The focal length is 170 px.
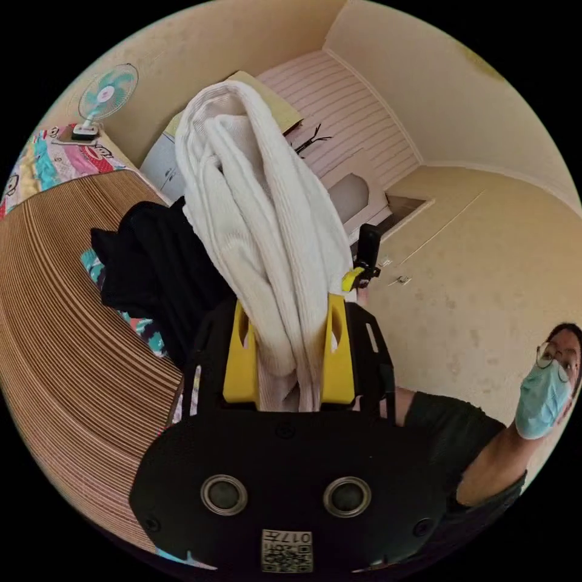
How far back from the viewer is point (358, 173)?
1995 mm

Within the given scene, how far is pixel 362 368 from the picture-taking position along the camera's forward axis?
0.237ft

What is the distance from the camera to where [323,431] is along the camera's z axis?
0.04 m

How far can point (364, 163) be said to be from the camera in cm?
190.5

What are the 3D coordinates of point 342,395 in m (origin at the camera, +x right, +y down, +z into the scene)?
(0.021, 0.041, 0.062)

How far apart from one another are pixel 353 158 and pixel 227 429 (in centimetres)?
283.4

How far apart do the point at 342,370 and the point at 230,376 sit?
1.96 inches

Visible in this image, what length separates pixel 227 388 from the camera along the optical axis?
0.208ft

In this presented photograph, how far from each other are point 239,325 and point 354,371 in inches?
2.49

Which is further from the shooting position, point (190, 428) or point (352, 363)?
point (352, 363)

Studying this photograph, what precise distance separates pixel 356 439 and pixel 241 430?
0.124 ft

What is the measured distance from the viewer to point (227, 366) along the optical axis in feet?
0.23

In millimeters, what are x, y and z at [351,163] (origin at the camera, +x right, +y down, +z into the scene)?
(844, -1878, 1906)

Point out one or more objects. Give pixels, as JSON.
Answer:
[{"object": "white ribbed pants", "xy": [262, 199]}, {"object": "brown ribbed mat", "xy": [66, 314]}, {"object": "black garment", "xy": [147, 267]}, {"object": "fan", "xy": [106, 94]}]

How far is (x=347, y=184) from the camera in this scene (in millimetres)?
2081

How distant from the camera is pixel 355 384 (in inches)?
2.61
